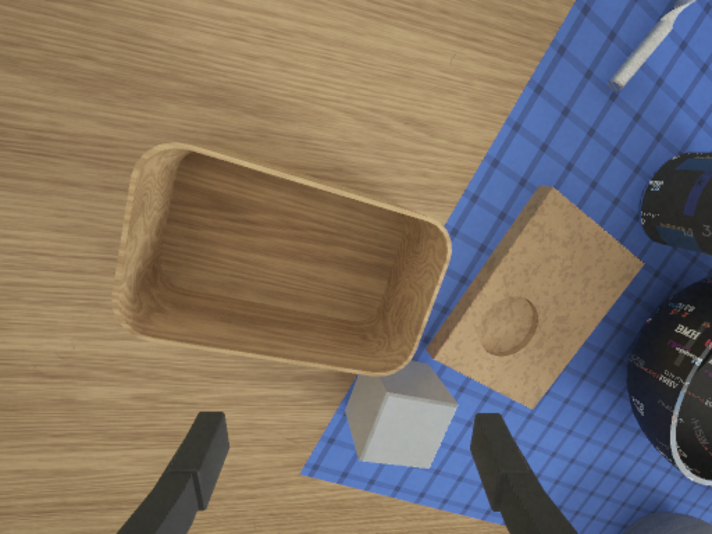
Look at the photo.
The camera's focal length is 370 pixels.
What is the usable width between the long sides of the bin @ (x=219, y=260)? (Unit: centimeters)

roughly 6.5 cm

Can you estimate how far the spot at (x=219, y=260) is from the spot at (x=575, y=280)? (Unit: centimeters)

roughly 19.1 cm

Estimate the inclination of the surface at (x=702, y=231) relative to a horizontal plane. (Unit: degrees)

roughly 90°

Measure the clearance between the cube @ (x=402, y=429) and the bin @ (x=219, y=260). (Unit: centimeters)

roughly 1.8 cm

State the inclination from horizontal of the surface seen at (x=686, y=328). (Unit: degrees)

roughly 81°

